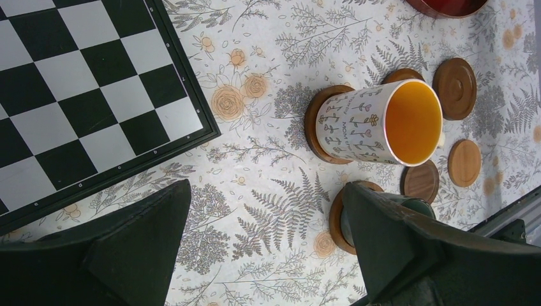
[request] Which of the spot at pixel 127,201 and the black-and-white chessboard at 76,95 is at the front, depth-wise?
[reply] The black-and-white chessboard at 76,95.
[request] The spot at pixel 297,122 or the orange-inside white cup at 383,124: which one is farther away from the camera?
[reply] The spot at pixel 297,122.
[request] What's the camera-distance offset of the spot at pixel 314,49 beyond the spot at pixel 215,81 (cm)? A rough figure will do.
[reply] Around 5 centimeters.
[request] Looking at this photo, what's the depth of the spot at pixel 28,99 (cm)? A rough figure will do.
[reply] Around 23 centimeters.
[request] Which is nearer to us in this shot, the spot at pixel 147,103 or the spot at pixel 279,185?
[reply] The spot at pixel 147,103.
